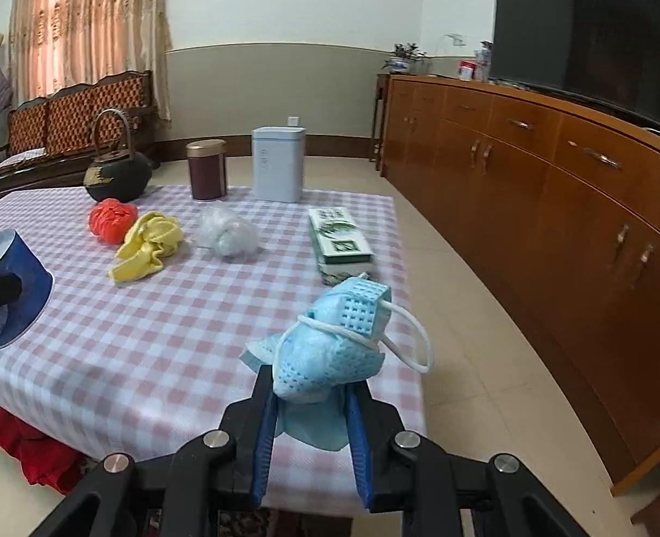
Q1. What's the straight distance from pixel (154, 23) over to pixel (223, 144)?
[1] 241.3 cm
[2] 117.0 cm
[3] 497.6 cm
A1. [1] 241.3 cm

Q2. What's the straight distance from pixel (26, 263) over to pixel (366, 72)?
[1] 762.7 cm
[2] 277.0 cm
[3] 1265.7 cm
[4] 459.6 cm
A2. [2] 277.0 cm

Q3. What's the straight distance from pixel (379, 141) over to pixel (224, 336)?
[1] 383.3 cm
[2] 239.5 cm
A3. [2] 239.5 cm

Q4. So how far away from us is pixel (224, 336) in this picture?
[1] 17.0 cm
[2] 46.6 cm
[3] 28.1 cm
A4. [3] 28.1 cm

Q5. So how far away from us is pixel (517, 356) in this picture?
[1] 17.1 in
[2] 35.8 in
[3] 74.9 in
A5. [2] 35.8 in

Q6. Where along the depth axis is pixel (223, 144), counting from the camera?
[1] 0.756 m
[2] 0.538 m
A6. [2] 0.538 m

